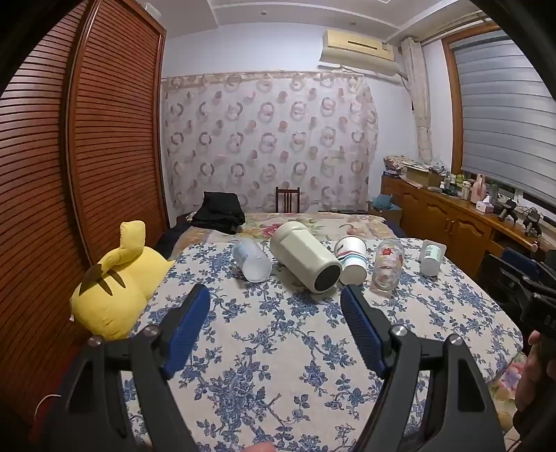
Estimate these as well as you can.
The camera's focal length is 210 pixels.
Q1. Along the viewing direction, how far away is pixel (183, 113)? I need it in millimeters.
A1. 1817

Q2. The white paper cup at (351, 259) — depth? I need it in millimeters.
A2. 360

Q3. For this image, determine the depth of the large cream flask at (306, 255). I need it in millimeters.
A3. 347

Q4. Measure the straight-line distance from the blue-flowered cloth at (278, 347) to the frosted plastic cup at (251, 259). I need it in millimeters.
A4. 167

Q5. Estimate the distance that separates the white paper cup at (351, 259) and the yellow plush toy at (117, 284). I need it in millimeters.
A5. 619

Q6. What's the camera depth reading for the frosted plastic cup at (251, 259)? I need it in millimeters.
A6. 374

